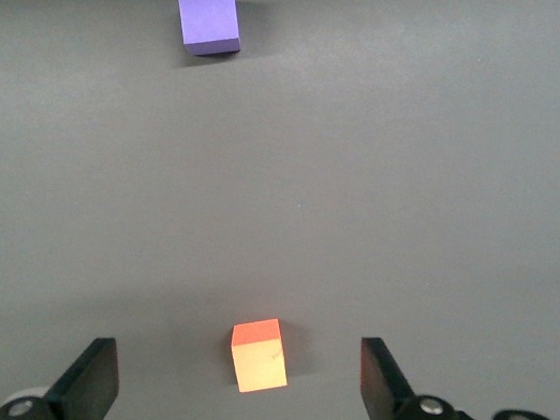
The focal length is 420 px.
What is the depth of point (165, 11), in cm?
50.7
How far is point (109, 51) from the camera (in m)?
0.514
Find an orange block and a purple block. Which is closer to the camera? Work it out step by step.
Orange block: at (256, 341), depth ≈ 51.1 cm
Purple block: at (206, 5), depth ≈ 45.5 cm
Compare the depths: 45.5 < 51.1
Answer: purple block
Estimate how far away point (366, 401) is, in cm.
14.2
